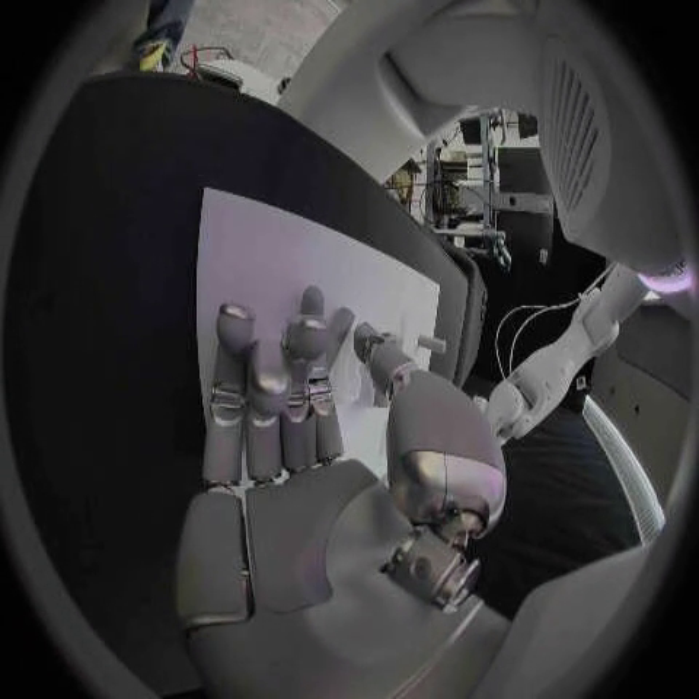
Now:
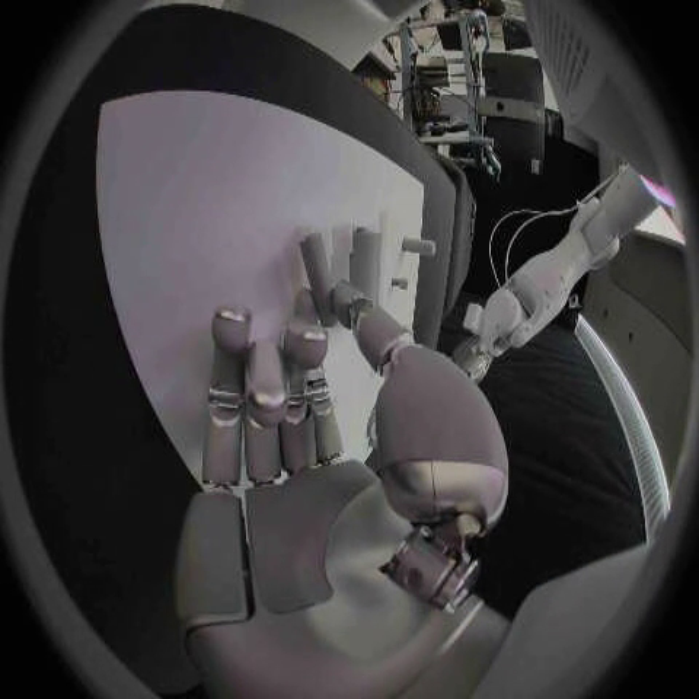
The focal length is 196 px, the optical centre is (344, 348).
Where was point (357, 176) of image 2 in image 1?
[386, 286]
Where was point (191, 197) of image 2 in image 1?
[266, 290]
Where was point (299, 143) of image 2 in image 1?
[346, 258]
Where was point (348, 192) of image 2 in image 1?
[378, 300]
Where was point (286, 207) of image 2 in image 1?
[331, 310]
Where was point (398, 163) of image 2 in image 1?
[418, 270]
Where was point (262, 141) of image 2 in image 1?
[321, 255]
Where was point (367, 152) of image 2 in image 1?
[395, 264]
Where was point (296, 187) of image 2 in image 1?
[340, 295]
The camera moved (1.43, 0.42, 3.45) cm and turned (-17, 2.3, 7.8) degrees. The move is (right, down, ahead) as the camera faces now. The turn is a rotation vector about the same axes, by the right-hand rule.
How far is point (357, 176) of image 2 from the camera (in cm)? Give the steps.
Same point in image 1: (386, 286)
Lens distortion: too large to triangulate
Depth ≈ 15.0 cm
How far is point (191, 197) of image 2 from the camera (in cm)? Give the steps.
Same point in image 1: (266, 290)
Lens distortion: too large to triangulate
Depth ≈ 6.6 cm
